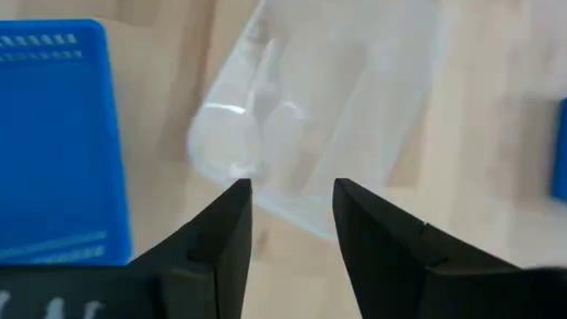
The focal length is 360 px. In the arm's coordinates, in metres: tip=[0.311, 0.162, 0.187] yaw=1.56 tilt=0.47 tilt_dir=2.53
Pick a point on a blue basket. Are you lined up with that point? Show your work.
Blue basket: at (11, 141)
Where the gripper would land: (206, 159)
Error right in the image ≈ -0.139 m
Error up in the image ≈ 0.014 m
Image right, in the arm's axes = (cos(yaw), sin(yaw)) = (cos(1.56), sin(1.56)) = (0.011, 1.000)
Image up, in the arm's axes = (-sin(yaw), cos(yaw)) = (-1.000, 0.011)
Move = error right × image right + error up × image up = -0.139 × (0.011, 1.000) + 0.014 × (-1.000, 0.011) = (-0.016, -0.139) m
New position = tip + move = (0.311, 0.162) + (-0.016, -0.139) = (0.295, 0.023) m
Length of the move = √((-0.016)² + (-0.139)²) = 0.140 m
Lined up (within 0.02 m)? 0.140 ≥ 0.02, so no
